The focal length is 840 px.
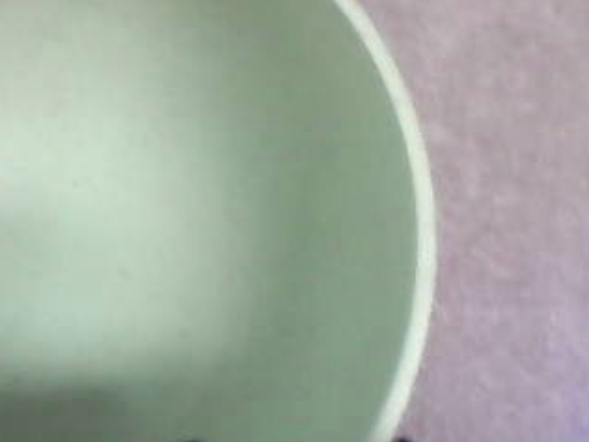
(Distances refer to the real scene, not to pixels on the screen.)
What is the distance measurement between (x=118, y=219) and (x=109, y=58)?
38mm

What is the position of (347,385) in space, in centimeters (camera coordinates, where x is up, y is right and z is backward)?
(-2.9, 0.9, -14.8)

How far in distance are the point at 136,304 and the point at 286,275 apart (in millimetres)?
44

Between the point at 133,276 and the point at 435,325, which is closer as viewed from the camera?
the point at 133,276

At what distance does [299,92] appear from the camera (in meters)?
0.18

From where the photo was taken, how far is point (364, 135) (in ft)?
0.52

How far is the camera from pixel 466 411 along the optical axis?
24.6cm

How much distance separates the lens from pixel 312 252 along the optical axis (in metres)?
0.18

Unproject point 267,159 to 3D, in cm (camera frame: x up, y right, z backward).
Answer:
(1.3, -0.6, -18.7)

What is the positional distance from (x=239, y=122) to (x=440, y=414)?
0.11 m

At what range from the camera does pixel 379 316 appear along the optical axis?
0.477 ft

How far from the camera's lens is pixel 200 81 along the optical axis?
0.20 metres

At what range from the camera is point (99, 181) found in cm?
20.9

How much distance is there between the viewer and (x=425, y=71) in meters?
0.28

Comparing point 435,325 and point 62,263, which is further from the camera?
point 435,325

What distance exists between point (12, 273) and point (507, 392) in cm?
14.4

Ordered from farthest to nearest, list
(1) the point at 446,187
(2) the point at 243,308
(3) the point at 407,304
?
(1) the point at 446,187 > (2) the point at 243,308 > (3) the point at 407,304

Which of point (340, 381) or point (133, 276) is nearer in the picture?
point (340, 381)

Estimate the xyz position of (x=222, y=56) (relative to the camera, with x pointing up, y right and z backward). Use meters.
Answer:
(0.036, -0.016, -0.189)

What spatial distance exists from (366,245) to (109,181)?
7.9cm

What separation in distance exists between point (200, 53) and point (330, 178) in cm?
4.5

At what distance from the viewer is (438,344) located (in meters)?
0.25

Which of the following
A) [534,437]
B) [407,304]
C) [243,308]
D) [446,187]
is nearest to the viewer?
[407,304]
